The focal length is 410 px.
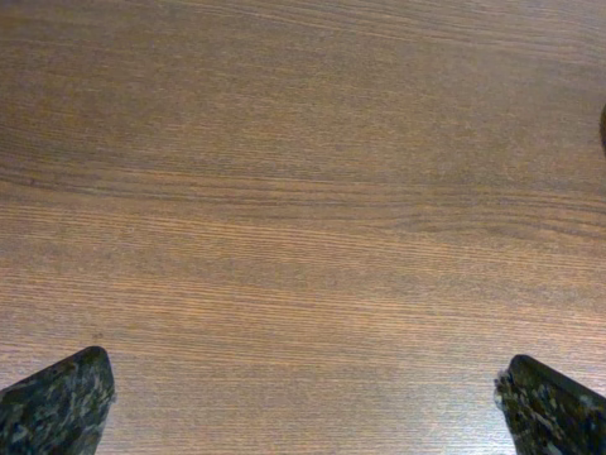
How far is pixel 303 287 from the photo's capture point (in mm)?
295

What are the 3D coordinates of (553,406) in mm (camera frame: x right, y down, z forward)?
(49, 35, 77)

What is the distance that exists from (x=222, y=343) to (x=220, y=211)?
93 millimetres

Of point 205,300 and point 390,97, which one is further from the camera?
point 390,97

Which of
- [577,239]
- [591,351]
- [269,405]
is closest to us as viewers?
[269,405]

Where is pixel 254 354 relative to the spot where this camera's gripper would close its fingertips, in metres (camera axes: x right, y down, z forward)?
(-0.035, 0.053, 0.186)

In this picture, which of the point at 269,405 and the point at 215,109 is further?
the point at 215,109

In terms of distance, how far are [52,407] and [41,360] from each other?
0.782 ft

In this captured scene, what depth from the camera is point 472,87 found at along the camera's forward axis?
34.8 cm

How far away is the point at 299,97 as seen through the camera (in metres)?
0.331

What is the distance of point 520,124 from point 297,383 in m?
0.280

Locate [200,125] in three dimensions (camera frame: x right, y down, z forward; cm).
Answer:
(-7.9, -7.8, 31.8)

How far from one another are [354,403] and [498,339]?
11.7cm

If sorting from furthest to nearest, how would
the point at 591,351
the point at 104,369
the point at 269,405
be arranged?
the point at 591,351 → the point at 269,405 → the point at 104,369

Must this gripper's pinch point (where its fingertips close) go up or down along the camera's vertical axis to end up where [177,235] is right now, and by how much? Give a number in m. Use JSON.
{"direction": "up", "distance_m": 0.028}

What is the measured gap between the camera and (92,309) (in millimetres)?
279

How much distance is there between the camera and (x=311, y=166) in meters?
0.318

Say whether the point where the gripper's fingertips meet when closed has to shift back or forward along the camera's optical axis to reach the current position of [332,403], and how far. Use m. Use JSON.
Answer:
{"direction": "forward", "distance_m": 0.183}

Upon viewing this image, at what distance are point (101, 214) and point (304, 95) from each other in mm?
178

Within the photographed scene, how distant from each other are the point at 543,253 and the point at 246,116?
10.14 inches

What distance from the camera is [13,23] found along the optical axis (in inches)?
12.76

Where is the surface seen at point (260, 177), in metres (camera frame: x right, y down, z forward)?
(-0.032, -0.038, 0.312)

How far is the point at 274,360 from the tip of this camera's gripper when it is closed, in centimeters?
19.6

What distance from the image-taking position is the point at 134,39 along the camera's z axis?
330 mm

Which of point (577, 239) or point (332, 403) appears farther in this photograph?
point (577, 239)

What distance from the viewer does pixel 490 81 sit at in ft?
1.152

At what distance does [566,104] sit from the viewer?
35.3 cm
